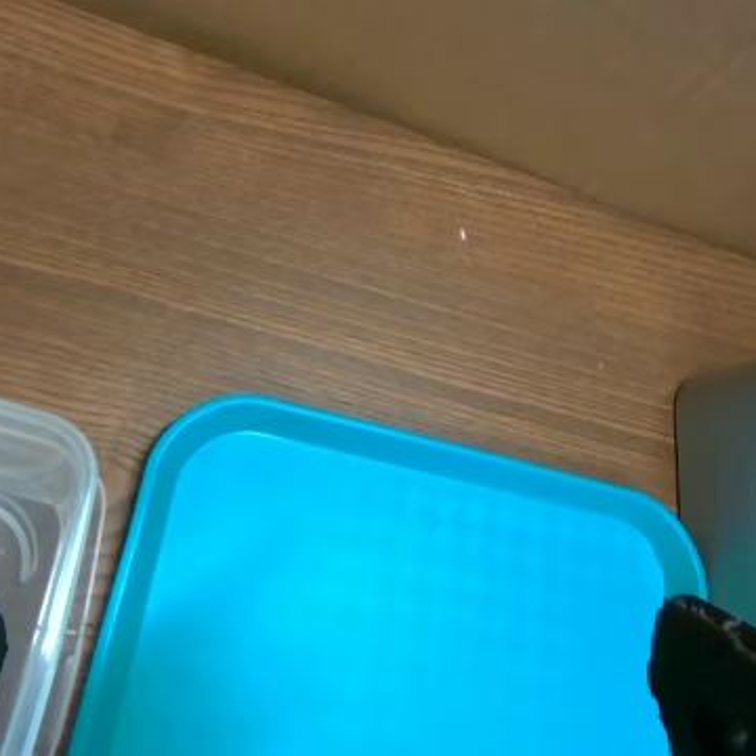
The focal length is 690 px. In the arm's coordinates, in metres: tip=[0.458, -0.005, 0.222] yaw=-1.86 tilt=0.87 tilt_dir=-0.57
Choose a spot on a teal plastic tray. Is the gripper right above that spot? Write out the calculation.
Teal plastic tray: at (391, 589)
Going straight down, the gripper lands at: (165, 633)
Offset right in the image ≈ 0.105 m
Offset up in the image ≈ 0.022 m
Image right, in the arm's axes = (cos(yaw), sin(yaw)) = (cos(-1.86), sin(-1.86)) = (-0.285, -0.958)
Image up, in the arm's axes = (-sin(yaw), cos(yaw)) = (0.958, -0.285)
Move = offset right × image right + offset up × image up = 0.105 × (-0.285, -0.958) + 0.022 × (0.958, -0.285) = (-0.009, -0.107) m
Goal = tip + move = (0.458, -0.005) + (-0.009, -0.107) = (0.449, -0.112) m
Distance to move = √((-0.009)² + (-0.107)²) = 0.107 m
Lined up (within 0.02 m)? 0.107 ≥ 0.02, so no
